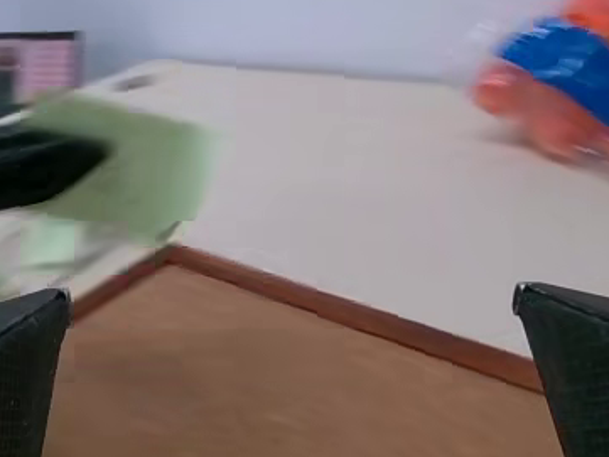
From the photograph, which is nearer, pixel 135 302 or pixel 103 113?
pixel 103 113

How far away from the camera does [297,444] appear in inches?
10.39

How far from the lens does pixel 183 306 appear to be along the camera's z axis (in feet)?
1.183

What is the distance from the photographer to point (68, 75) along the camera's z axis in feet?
3.226

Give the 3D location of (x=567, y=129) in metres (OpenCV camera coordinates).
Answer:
(0.181, -0.069, 0.484)

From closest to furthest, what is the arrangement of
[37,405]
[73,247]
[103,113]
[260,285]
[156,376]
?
[37,405], [103,113], [156,376], [260,285], [73,247]

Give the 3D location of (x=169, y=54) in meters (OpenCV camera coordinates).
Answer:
(-0.190, -0.244, 0.915)

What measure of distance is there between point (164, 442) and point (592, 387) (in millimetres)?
218

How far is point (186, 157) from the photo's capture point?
0.254 meters

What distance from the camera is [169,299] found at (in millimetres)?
367

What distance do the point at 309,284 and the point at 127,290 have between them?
0.351 feet

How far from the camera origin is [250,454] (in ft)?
0.856

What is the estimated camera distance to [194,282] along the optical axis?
1.252 ft

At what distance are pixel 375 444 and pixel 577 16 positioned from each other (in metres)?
0.370

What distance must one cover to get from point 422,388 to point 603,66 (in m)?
0.293

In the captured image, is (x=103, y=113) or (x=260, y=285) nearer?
(x=103, y=113)

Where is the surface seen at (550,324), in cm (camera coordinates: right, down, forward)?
(3.4, 1.4, 9.6)

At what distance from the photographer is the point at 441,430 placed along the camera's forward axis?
266 mm

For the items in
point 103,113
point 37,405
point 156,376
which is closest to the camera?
point 37,405

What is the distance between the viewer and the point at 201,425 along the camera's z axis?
27.7 cm

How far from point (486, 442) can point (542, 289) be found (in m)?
0.178

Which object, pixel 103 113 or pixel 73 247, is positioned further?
pixel 73 247

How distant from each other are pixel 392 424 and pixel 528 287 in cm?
18.0
